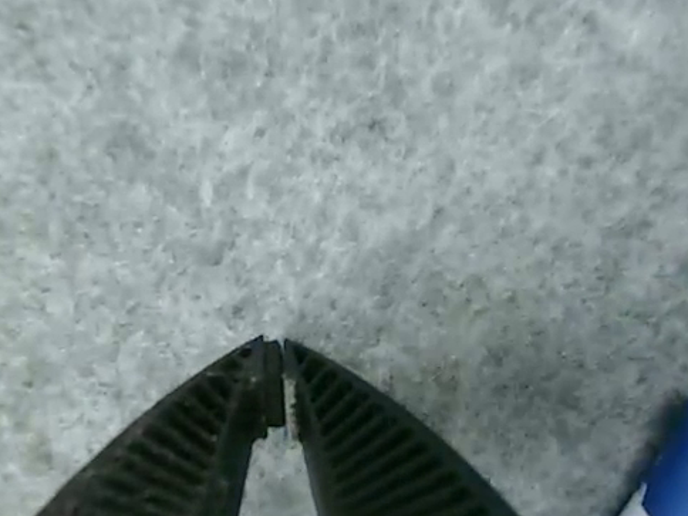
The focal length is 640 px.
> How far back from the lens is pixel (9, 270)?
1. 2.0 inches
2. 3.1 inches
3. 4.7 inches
3
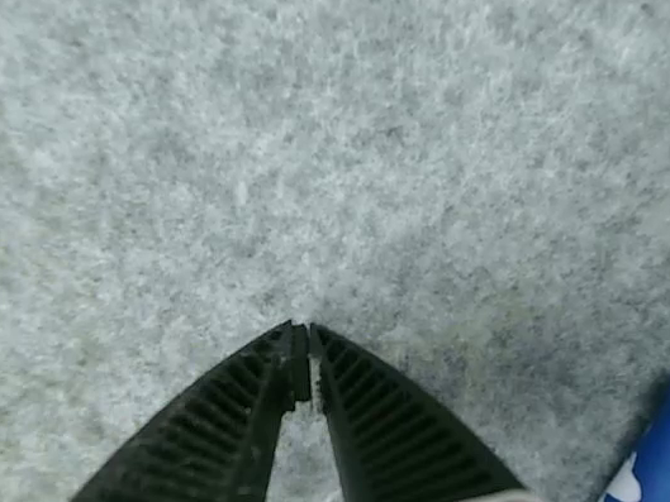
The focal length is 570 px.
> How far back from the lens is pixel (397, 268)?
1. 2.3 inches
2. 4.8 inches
2
